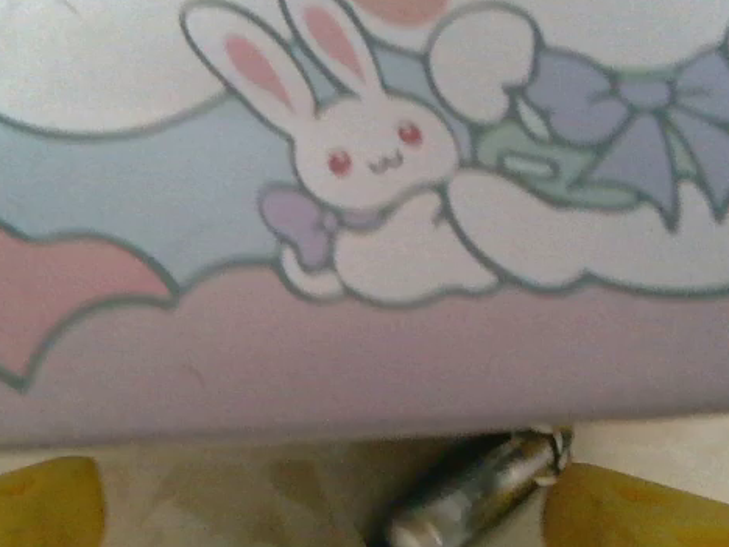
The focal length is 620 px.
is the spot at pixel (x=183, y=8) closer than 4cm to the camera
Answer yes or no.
no
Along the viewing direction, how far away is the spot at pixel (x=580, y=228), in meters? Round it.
Roughly 0.05m.
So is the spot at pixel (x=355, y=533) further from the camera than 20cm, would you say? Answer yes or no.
no
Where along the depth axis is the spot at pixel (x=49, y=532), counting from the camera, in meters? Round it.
0.07m or so.
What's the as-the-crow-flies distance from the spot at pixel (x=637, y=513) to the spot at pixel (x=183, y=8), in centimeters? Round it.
I get 8cm.
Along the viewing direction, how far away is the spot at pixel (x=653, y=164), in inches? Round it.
It's roughly 2in from the lens.
